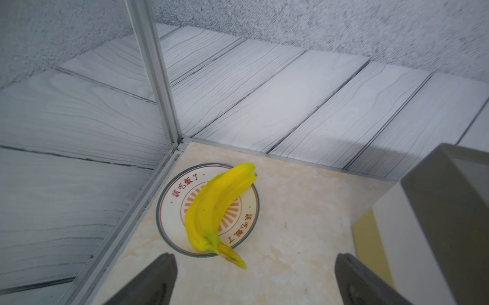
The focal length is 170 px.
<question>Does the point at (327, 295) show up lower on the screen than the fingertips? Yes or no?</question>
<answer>yes</answer>
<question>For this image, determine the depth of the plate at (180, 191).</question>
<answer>around 362 millimeters</answer>
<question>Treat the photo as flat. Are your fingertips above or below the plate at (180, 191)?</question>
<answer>below</answer>
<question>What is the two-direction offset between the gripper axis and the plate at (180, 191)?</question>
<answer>147 millimeters left / 129 millimeters down</answer>
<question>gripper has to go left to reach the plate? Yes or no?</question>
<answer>yes</answer>
